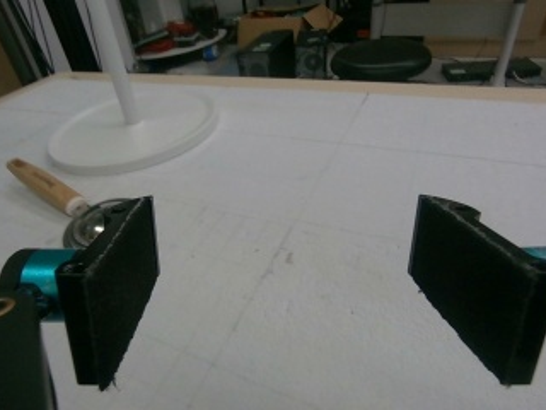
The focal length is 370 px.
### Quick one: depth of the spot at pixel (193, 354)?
The distance from the camera to the spot at pixel (193, 354) is 20.6 cm.

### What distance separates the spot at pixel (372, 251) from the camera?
The distance between the lens and the spot at pixel (372, 251) is 25.8 cm.

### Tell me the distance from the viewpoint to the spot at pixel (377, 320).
The spot at pixel (377, 320) is at a depth of 21.5 cm.

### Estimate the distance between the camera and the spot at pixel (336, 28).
In camera coordinates, the spot at pixel (336, 28) has a depth of 285.4 cm.

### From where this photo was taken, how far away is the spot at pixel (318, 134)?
The spot at pixel (318, 134) sits 39.9 cm from the camera.

